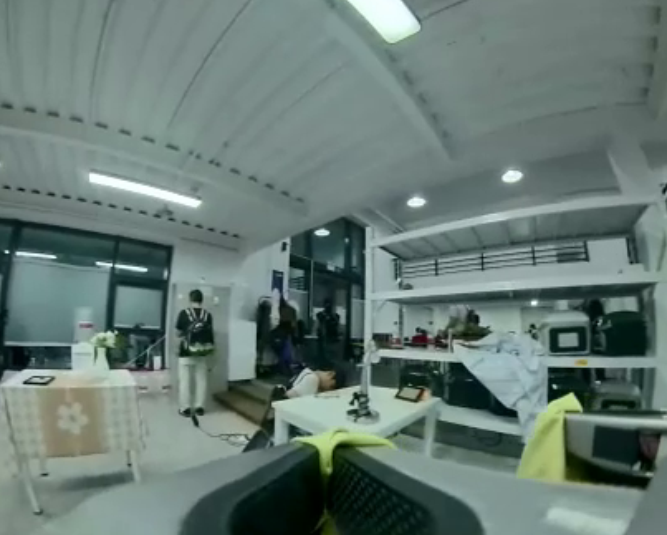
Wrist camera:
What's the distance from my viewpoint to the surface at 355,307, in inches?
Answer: 284.4 in from the camera.
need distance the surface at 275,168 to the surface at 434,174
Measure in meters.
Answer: Roughly 1.594 m.
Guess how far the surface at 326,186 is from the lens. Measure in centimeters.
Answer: 298.4 cm.
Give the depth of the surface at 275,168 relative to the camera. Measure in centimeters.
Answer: I'd estimate 263.3 cm.
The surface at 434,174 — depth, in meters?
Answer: Roughly 2.272 m from the viewpoint.
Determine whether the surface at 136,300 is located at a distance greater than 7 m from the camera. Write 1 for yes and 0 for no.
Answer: 0
